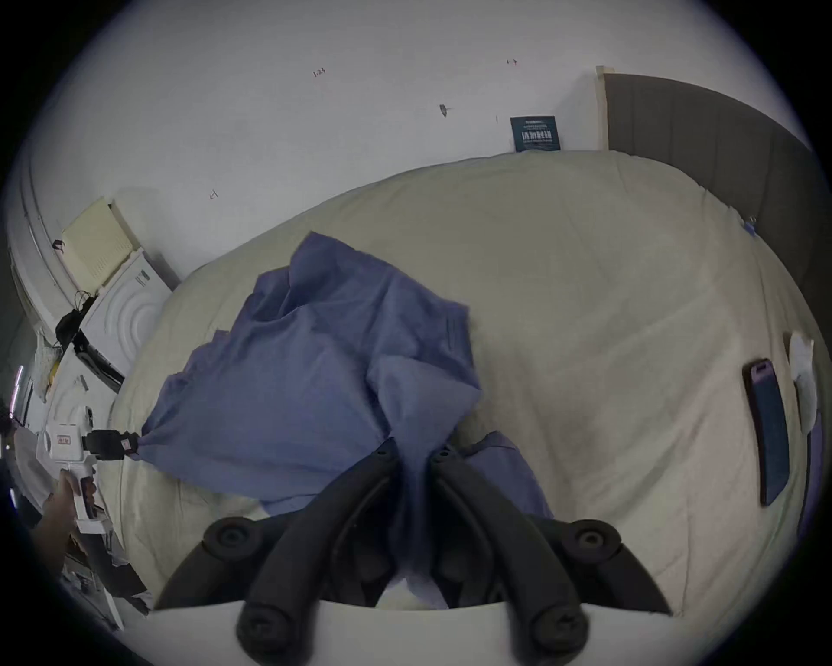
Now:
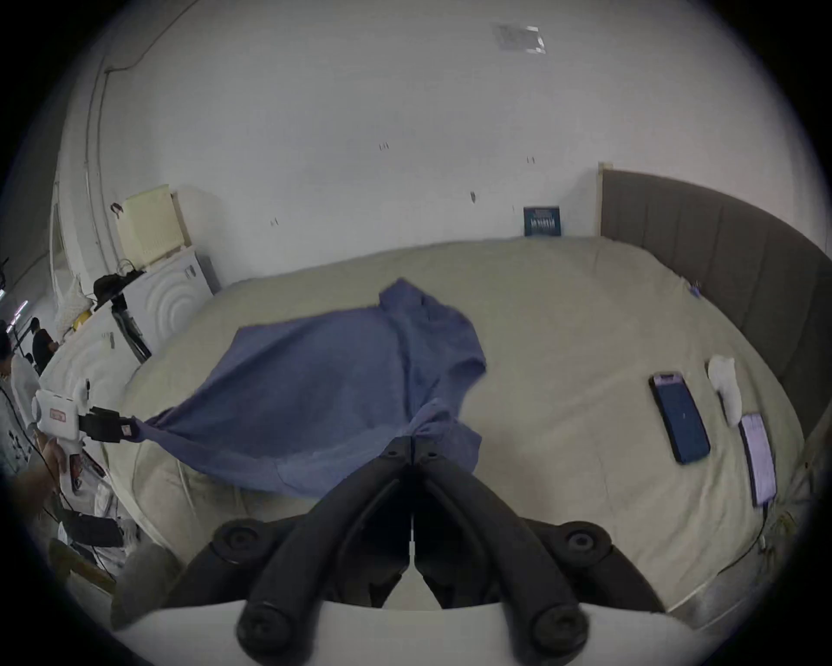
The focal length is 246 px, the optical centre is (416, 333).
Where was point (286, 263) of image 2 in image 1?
[237, 236]
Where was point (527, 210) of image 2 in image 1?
[515, 120]
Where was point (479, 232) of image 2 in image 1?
[458, 153]
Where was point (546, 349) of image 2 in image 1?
[605, 325]
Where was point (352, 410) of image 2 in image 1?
[274, 486]
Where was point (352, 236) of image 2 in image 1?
[302, 186]
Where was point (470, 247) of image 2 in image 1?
[449, 170]
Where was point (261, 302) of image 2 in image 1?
[206, 292]
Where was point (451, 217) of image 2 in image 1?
[420, 139]
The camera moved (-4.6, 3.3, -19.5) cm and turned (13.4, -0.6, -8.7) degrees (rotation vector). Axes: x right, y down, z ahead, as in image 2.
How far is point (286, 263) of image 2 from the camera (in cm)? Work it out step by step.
In image 1: (237, 236)
Lens distortion: too large to triangulate
Depth by eye ≈ 117.2 cm
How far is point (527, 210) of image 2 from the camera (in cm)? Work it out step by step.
In image 1: (515, 120)
Lens distortion: too large to triangulate
Depth by eye ≈ 92.5 cm
